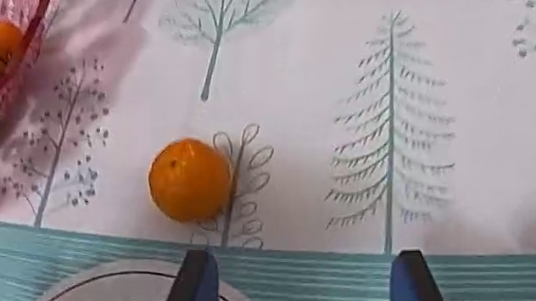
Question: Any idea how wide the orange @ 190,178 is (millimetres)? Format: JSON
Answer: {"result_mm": 41}

